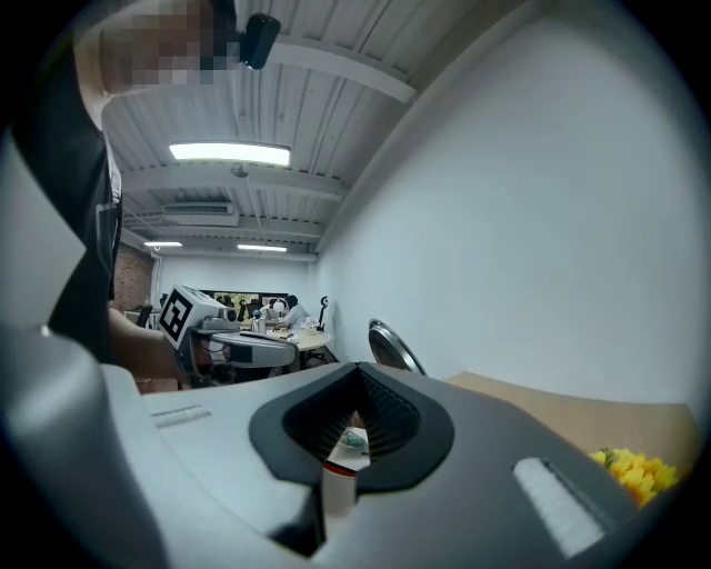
1. The ceiling strip light at (228, 152) is it farther from camera than the spot at pixel (466, 268)? Answer yes or no.
Yes
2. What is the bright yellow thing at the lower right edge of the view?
It looks like a bunch of yellow flowers.
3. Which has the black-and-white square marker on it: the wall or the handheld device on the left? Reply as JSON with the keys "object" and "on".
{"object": "black-and-white square marker", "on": "handheld device on the left"}
4. Along the viewing direction, how far away is the spot at pixel (358, 186)? Round it.
1.9 m
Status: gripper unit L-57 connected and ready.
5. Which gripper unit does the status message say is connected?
L-57
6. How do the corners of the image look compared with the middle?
Dark, nearly black
7. Need depth of the spot at pixel (262, 145) from the camera. Round it.
1.0 m
8. Depth of the spot at pixel (232, 276) from the viewer? Round it.
4.0 m
